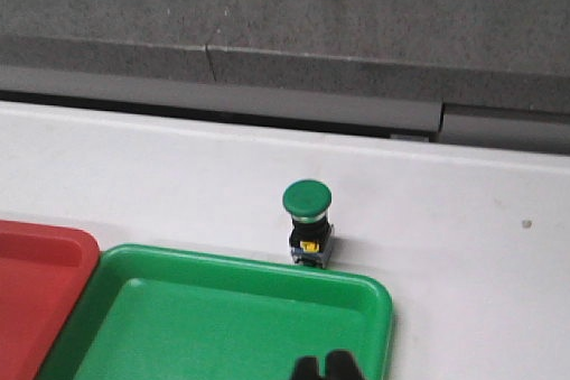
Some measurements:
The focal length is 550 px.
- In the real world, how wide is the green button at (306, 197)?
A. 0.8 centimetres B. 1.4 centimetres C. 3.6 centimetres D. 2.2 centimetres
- C
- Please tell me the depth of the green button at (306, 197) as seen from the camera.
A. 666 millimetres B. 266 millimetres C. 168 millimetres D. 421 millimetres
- D
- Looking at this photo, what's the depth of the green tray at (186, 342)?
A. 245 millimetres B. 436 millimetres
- B
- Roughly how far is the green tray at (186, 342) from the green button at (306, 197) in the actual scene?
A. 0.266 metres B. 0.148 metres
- B
